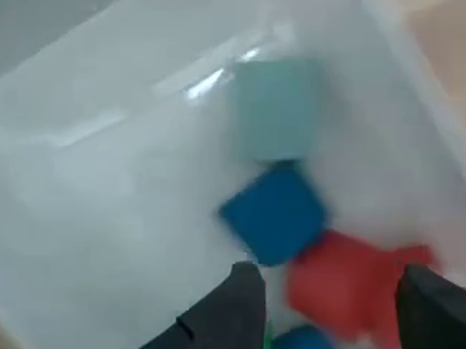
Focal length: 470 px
- Which direction and how far sideways to align the fingertips with the small bin seen at (110, 130)? Answer in centimeters.
- 8.0 centimeters to the left.
- Along the approach direction, how far is the small bin seen at (110, 130) past the fingertips? Answer in centimeters.
- About 8.8 centimeters.
- In the wrist image, what vertical offset does the small bin seen at (110, 130) have from the end effector's pointing axis? Answer in centimeters.
- 2.0 centimeters up.
